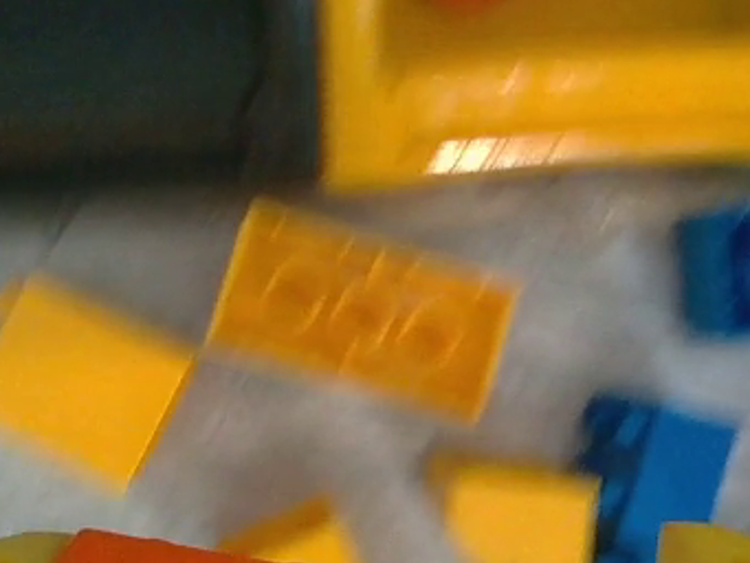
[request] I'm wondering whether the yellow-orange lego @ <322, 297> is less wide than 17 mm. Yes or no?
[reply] No.
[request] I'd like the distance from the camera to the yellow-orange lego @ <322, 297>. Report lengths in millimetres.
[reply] It's roughly 196 mm from the lens.
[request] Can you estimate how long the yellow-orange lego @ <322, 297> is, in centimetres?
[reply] It measures roughly 6 cm.
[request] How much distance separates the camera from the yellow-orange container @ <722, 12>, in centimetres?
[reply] Estimated at 22 cm.
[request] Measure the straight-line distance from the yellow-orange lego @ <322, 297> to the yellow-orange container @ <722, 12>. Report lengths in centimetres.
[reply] roughly 13 cm
